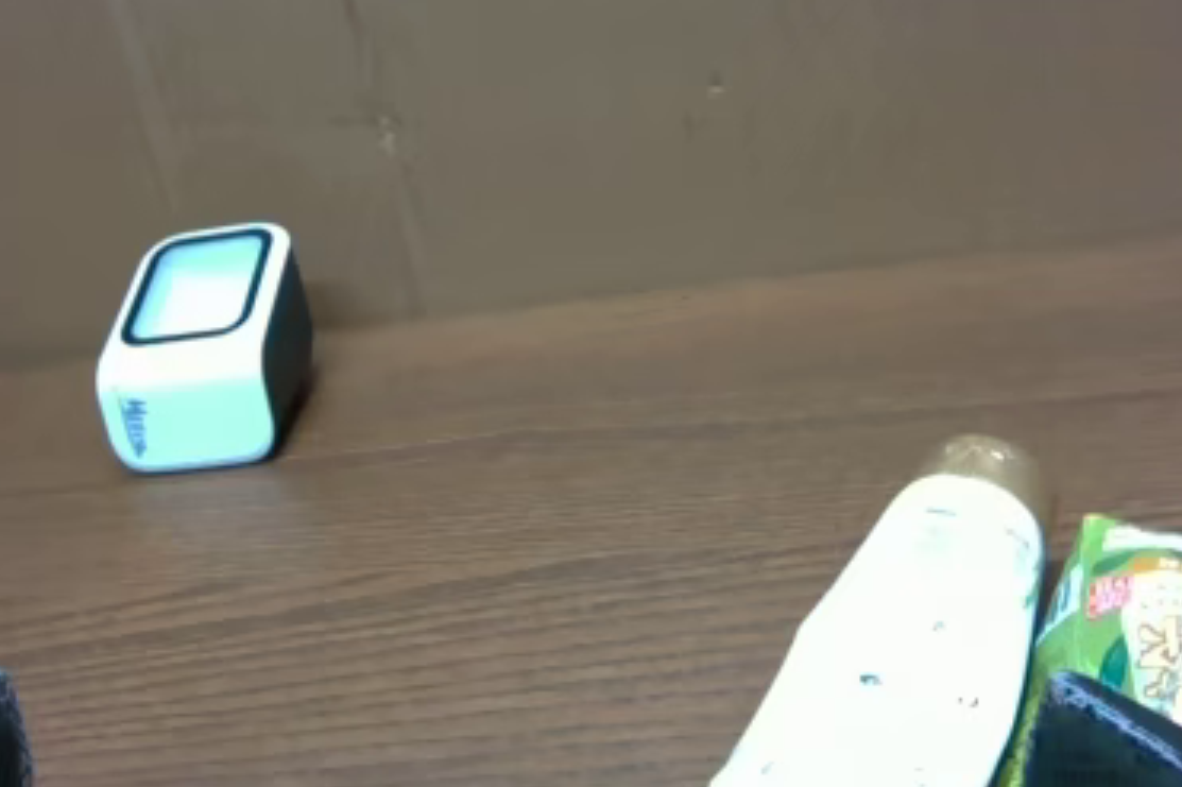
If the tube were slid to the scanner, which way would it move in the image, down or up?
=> Up
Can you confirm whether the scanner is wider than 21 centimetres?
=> No
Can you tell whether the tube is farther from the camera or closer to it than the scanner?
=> Closer
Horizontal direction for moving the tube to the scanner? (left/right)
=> Left
